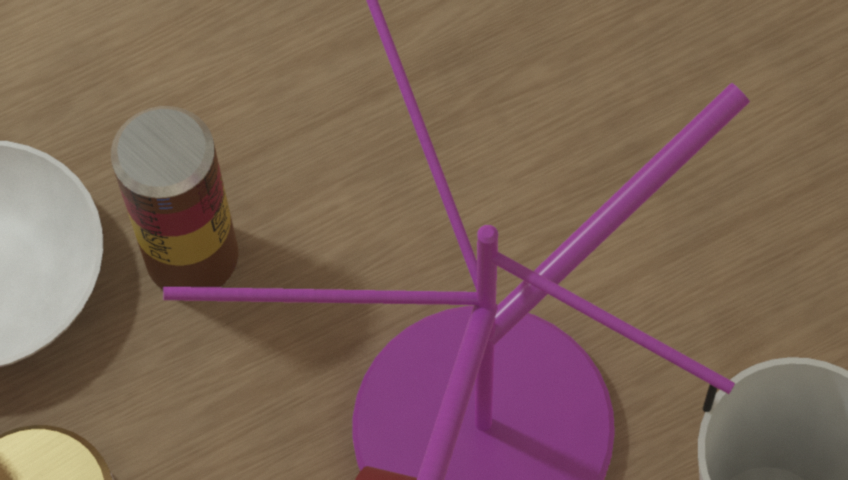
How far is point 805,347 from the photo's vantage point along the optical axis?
3.752ft

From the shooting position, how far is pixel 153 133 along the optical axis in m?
1.056

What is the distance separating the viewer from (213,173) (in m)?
1.062

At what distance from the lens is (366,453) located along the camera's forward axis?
1.106 meters

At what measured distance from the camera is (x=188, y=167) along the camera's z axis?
1047 mm

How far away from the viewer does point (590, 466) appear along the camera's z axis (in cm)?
110.1

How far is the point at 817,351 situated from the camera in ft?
3.748

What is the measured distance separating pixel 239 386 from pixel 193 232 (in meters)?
0.101

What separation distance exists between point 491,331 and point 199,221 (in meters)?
0.184

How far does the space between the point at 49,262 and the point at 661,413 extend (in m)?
0.354

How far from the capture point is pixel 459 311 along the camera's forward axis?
1.141 metres

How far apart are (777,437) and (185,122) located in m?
0.338

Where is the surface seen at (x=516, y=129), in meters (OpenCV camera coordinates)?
(0.054, -0.065, 1.206)

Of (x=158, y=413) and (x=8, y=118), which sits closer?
(x=158, y=413)

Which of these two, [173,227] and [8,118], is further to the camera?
[8,118]

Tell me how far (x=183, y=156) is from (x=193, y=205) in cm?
2.8

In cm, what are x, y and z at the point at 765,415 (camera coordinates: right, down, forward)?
(16.0, 8.2, 96.8)

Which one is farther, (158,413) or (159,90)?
(159,90)

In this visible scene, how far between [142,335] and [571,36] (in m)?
0.311

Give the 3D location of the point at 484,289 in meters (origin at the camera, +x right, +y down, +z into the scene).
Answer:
(0.028, 0.023, 0.943)

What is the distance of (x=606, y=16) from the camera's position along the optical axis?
4.061 feet
